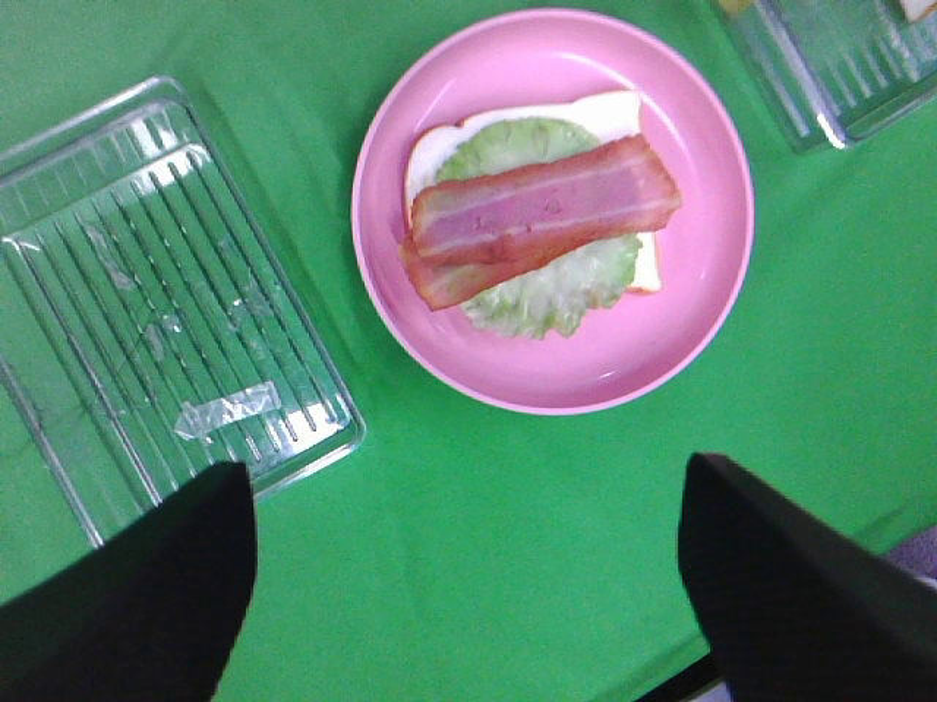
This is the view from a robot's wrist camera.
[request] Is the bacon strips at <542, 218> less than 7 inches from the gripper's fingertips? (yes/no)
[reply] no
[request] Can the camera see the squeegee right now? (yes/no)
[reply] no
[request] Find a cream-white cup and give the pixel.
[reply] not visible
